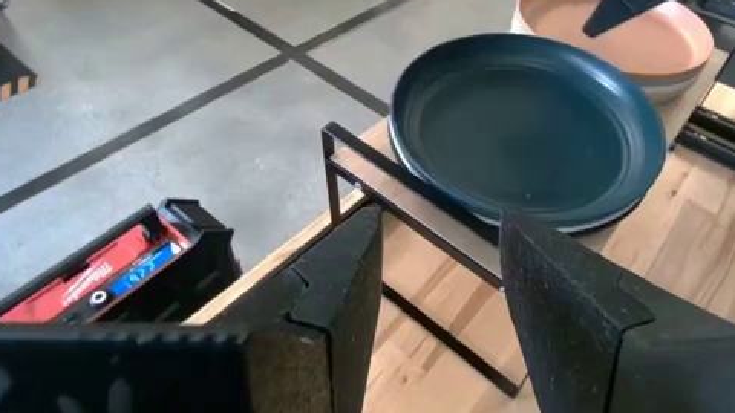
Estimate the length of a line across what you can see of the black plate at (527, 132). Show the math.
Actual span ~ 19.3 cm
Opposite edges: (391, 113), (665, 146)
Span in pixels = sqrt((665 - 391)**2 + (146 - 113)**2) = 276 px
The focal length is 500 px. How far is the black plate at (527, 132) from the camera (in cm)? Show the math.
Distance = focal length * actual span / span in pixels = 500 * 19.3 / 276 = 35.0 cm
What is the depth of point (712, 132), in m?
0.64
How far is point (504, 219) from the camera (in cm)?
10.8
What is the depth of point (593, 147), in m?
0.37
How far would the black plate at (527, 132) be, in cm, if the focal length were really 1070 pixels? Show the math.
Distance = focal length * actual span / span in pixels = 1070 * 19.3 / 276 = 74.8 cm
